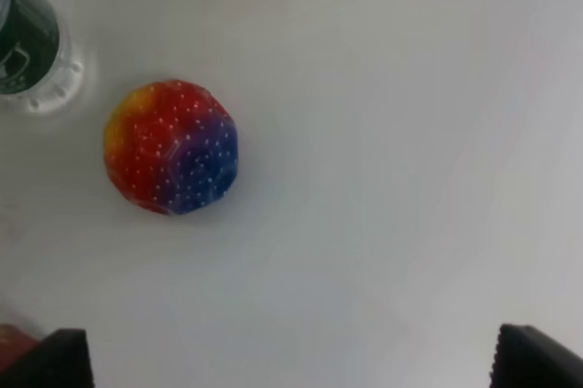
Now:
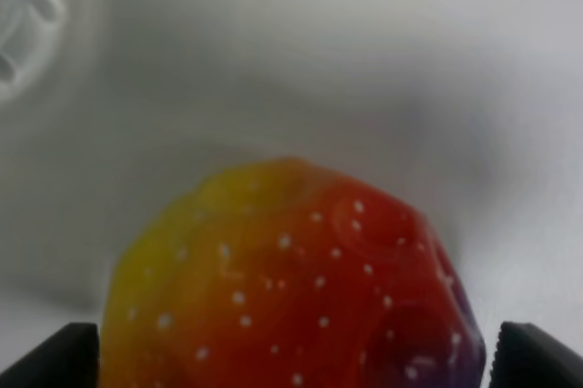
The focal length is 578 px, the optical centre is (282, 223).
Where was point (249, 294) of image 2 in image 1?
[144, 105]
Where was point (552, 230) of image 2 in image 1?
[291, 119]
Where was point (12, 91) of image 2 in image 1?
[69, 100]
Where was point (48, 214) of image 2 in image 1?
[86, 146]
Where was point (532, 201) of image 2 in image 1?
[280, 108]
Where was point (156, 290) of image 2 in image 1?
[118, 114]
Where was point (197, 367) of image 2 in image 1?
[130, 123]
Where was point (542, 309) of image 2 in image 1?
[296, 153]
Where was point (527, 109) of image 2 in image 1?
[268, 73]
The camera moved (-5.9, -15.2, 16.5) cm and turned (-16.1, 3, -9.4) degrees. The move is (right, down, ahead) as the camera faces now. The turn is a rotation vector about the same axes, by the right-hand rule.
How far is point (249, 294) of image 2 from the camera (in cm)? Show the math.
Same point in image 1: (144, 105)
Lens distortion: small
Corrected for the turn = (144, 105) rotated by (16.1, -3, 9.4) degrees = (132, -110)
Parallax in y = -110 - 294 = -404 px
Pixels from centre = -110 - 223 = -333 px
Depth = (focal length × move down - pixels from centre × move ahead) / parallax = (578 × (-15.2) - (-333) × 16.5) / (-404) = (-8785.6 - (-5494.5)) / (-404) = -3291.1 / (-404) = 8.1 cm
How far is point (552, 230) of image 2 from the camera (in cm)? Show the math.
Same point in image 1: (291, 119)
Lens distortion: small
Corrected for the turn = (291, 119) rotated by (16.1, -3, 9.4) degrees = (293, -61)
Parallax in y = -61 - 230 = -291 px
Pixels from centre = -61 - 223 = -284 px
Depth = (focal length × move down - pixels from centre × move ahead) / parallax = (578 × (-15.2) - (-284) × 16.5) / (-291) = (-8785.6 - (-4686)) / (-291) = -4099.6 / (-291) = 14.1 cm
